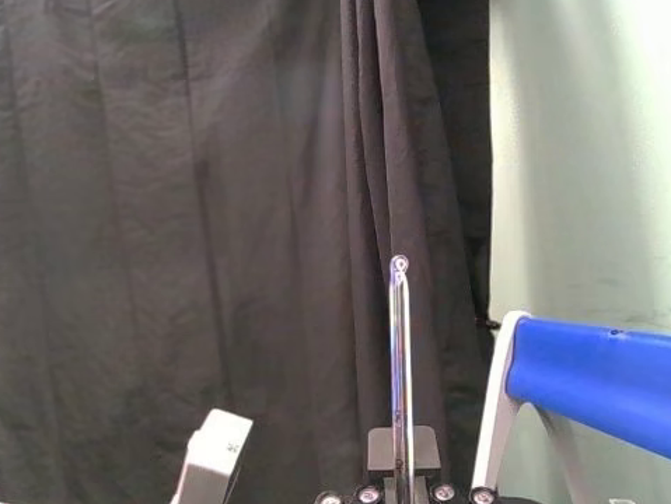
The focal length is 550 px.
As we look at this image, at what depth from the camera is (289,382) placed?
117.8 cm

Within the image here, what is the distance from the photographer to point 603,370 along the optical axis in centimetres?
37.0

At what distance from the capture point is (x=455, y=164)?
116.3 cm

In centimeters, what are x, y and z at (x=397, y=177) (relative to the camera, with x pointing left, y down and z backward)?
(-10.1, -12.2, -89.5)

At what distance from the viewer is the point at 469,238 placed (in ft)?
3.79

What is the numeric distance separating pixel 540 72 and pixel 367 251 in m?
0.52

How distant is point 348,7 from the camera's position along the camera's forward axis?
1.08 m

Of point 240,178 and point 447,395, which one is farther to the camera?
point 240,178

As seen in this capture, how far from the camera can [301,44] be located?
121.2cm

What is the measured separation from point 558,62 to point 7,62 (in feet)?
3.79

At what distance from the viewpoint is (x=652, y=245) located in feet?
2.73

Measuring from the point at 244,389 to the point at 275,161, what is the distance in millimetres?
492

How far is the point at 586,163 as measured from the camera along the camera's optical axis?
97.6cm

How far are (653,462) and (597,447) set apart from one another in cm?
13.8

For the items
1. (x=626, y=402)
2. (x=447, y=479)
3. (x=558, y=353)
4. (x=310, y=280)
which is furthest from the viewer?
(x=310, y=280)

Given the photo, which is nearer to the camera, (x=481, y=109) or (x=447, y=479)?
(x=447, y=479)

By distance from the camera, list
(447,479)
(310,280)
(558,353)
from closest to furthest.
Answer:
(558,353)
(447,479)
(310,280)

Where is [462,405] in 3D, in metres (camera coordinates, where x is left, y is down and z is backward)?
(-0.202, 0.243, -0.864)

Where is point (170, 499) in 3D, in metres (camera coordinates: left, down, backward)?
(0.346, 0.520, -1.180)

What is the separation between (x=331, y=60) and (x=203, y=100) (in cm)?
29.0

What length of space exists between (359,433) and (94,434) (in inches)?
22.12

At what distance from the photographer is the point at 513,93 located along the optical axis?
3.940 feet

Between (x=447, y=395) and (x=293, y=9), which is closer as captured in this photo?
(x=447, y=395)
